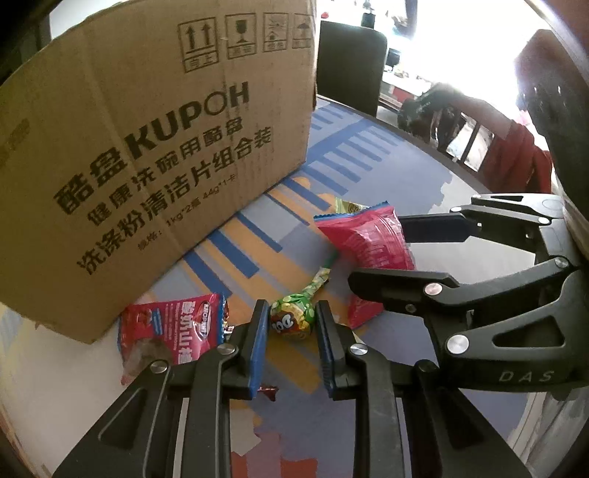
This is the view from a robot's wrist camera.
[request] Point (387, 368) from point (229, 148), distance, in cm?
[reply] approx. 12.6 centimeters
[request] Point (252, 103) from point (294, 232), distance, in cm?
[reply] approx. 9.1 centimeters
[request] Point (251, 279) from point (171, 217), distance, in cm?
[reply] approx. 6.2 centimeters
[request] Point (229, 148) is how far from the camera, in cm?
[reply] approx. 11.2 centimeters
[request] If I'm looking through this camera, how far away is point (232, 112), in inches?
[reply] approx. 3.8 inches
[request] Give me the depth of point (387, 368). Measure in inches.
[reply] approx. 2.5 inches
